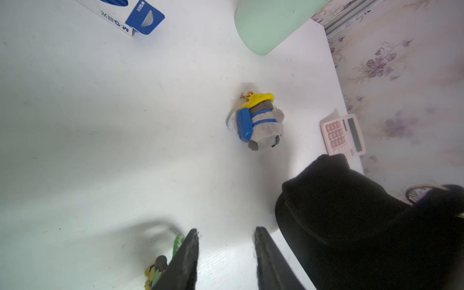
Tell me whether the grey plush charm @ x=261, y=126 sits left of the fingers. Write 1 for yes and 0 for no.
0
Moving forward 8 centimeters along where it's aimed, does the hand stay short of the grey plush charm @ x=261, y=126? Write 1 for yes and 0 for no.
1
